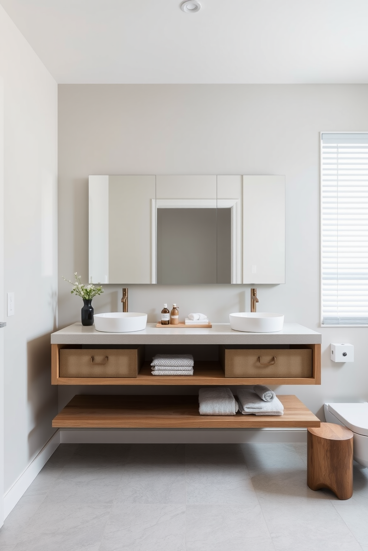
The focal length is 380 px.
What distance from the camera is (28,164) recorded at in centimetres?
216

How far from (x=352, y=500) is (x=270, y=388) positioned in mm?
818

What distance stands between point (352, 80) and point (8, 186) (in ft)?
7.66

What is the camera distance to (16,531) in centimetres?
177

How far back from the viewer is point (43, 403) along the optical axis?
2.42 m

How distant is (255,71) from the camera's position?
252 centimetres

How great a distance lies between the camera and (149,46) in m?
2.23

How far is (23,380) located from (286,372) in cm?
149

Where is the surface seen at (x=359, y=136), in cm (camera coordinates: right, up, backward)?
(123, 98, -268)

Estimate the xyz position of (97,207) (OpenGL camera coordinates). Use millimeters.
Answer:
(-596, 467, -2621)

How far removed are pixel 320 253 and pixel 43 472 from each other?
2.26m

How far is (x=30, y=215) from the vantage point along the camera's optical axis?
220 centimetres

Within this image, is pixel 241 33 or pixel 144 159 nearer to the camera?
pixel 241 33

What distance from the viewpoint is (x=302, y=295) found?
8.82 ft

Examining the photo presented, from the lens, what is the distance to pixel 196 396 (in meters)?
2.61

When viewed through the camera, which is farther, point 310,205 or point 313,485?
point 310,205

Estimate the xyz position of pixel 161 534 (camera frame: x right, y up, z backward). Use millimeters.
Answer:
(-104, -1186, -1747)

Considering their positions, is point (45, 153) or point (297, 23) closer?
point (297, 23)

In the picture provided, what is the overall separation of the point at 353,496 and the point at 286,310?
116cm

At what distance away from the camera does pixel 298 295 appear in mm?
2688

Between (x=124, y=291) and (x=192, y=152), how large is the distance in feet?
3.55
